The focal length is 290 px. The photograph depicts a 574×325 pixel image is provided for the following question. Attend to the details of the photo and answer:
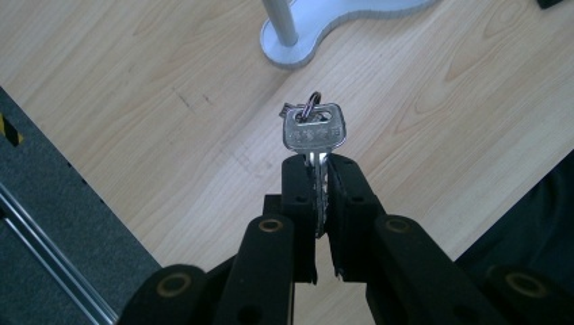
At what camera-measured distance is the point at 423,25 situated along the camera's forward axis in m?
0.293

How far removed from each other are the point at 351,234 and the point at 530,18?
33.4cm

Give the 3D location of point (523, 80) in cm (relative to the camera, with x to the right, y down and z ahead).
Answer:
(22.7, -7.9, 28.0)

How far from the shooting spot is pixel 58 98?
0.341m

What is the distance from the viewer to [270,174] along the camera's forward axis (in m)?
0.310

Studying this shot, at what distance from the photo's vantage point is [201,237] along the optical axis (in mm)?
317

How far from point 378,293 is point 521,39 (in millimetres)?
328

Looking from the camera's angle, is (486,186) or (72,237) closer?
(486,186)

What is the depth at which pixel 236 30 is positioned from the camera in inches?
12.48

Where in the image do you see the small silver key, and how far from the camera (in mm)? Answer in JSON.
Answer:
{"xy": [314, 132], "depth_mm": 122}

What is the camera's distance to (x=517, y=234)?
0.284m

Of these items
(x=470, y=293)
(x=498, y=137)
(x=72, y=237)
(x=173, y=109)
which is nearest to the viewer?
(x=470, y=293)

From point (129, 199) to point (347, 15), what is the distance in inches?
12.04

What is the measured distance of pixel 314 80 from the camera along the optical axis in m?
0.306

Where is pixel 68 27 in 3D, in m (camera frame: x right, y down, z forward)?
(-0.257, -0.159, 0.342)

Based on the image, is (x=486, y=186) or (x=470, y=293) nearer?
(x=470, y=293)

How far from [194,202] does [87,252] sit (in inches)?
37.54

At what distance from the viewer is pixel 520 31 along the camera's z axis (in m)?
0.282
